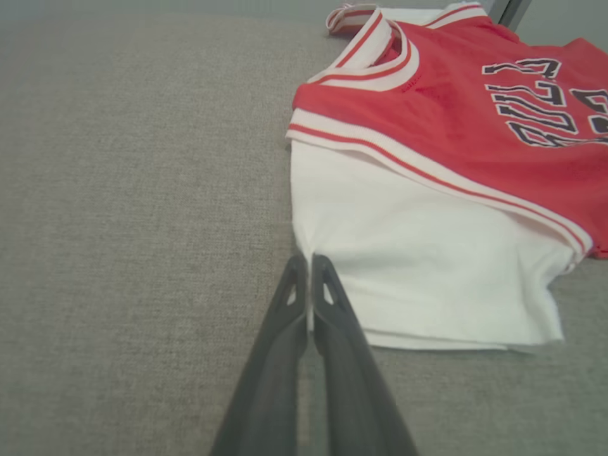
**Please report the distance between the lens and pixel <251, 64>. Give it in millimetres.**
Somewhere near 235 millimetres.

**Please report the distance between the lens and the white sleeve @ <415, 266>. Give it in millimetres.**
Somewhere near 130 millimetres.

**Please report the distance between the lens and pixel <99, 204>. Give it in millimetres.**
Somewhere near 149 millimetres.

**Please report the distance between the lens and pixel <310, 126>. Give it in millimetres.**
Somewhere near 170 millimetres.

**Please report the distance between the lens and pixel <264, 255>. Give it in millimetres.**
Somewhere near 137 millimetres.

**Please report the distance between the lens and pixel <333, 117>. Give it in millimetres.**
Somewhere near 173 millimetres.

